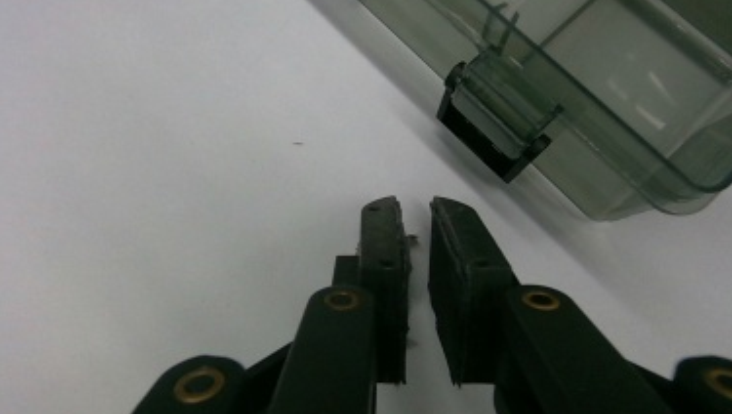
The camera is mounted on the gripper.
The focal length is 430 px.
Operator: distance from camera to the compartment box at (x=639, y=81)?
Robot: 4.6 inches
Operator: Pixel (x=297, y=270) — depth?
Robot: 4.5 inches
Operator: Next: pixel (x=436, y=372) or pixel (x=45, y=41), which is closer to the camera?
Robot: pixel (x=436, y=372)
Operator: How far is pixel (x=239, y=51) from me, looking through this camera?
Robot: 5.0 inches
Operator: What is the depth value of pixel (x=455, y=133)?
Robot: 4.4 inches
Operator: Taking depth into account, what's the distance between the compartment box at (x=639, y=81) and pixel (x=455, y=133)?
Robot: 2.2 inches
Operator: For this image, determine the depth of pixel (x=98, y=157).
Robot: 4.9 inches
